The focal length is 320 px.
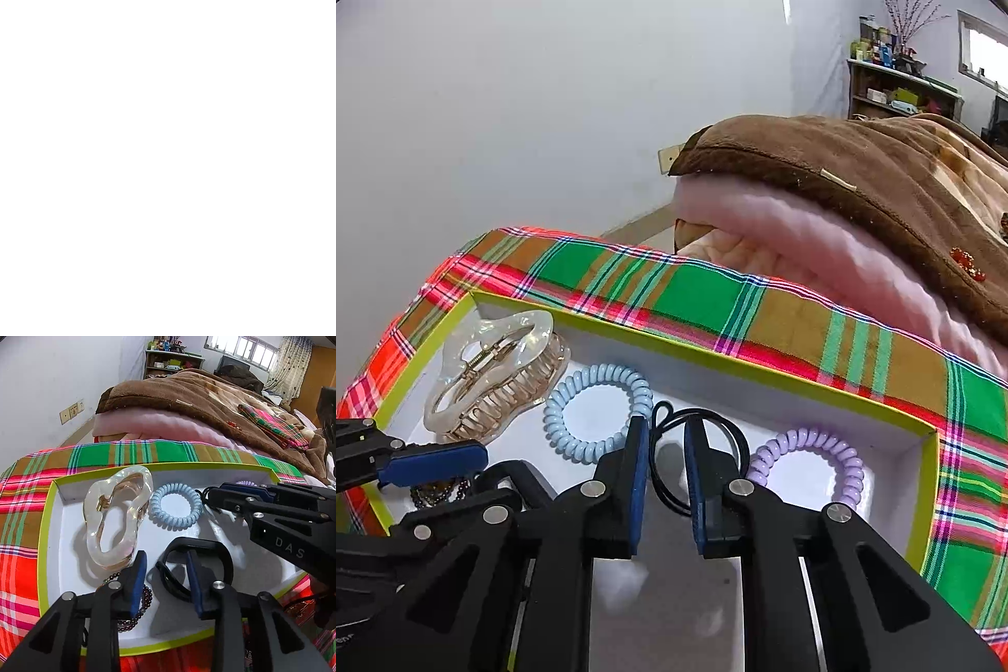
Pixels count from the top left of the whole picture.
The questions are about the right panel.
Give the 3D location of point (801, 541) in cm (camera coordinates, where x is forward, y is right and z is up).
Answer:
(6.2, 3.3, -5.0)

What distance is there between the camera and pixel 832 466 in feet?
0.387

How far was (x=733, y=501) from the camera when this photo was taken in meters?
0.072

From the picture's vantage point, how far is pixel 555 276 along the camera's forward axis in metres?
0.227

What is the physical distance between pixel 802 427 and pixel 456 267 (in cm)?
33.1

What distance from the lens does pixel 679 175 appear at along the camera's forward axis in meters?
0.374

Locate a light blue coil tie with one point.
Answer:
[597,411]

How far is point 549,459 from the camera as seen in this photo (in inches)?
5.47

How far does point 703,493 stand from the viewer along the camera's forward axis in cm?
7.8

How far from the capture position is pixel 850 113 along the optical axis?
1421 millimetres

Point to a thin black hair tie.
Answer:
(744, 446)

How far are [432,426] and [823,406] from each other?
183 millimetres

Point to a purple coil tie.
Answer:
[807,463]

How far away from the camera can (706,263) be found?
0.207 metres

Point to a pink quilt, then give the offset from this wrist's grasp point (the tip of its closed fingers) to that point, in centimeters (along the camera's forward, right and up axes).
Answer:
[820,258], offset (14.2, 14.2, 11.4)

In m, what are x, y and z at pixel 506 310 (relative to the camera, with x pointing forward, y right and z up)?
(0.182, -0.104, 0.017)

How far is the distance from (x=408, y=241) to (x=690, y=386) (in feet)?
2.858

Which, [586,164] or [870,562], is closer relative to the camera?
[870,562]

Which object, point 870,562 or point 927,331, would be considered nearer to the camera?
point 870,562

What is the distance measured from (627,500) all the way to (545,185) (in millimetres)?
922

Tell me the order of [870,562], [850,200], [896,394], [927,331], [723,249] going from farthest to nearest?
[723,249] → [850,200] → [927,331] → [896,394] → [870,562]
